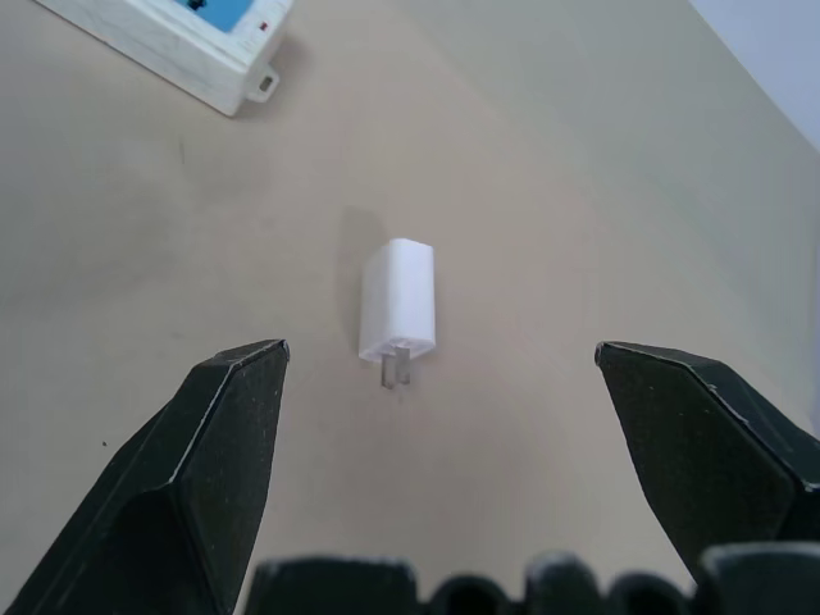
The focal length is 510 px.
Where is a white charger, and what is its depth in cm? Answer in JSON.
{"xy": [399, 300], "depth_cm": 21.3}
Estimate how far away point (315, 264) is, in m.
0.242
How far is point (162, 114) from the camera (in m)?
0.222
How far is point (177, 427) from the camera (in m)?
0.064
